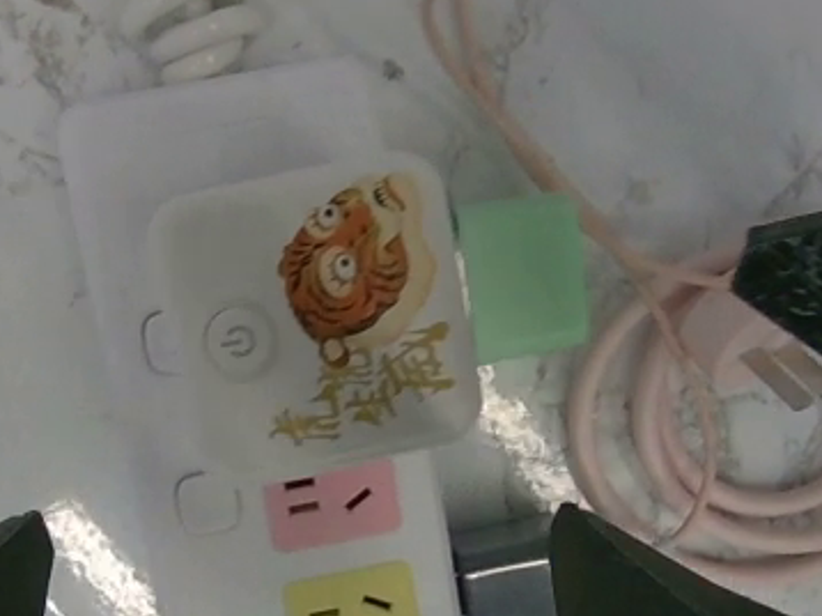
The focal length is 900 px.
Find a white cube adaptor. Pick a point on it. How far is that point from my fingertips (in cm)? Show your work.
Where the fingertips would meet: at (296, 538), depth ≈ 14.9 cm
White cube adaptor: at (311, 283), depth ≈ 16.6 cm
Ahead = object depth − fingertip depth = 16.6 − 14.9 = 1.7 cm
Right of the fingertips ≈ 0.2 cm
Down from the fingertips ≈ -4.5 cm
Straight-line distance = √(ahead² + right² + down²) = √(1.7² + 0.2² + (-4.5)²) = 4.8 cm
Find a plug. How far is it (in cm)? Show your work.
Location: (740, 350)
Opposite edges: (685, 315), (809, 403)
Size in the image = √((809 − 685)² + (403 − 315)²) = 152 px
True size ≈ 3.9 cm
Depth = focal length × true size ÷ size in the image = 900 × 3.9 ÷ 152 = 23.1 cm
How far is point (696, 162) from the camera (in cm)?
25.5
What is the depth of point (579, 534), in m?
0.135
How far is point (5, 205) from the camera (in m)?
0.247
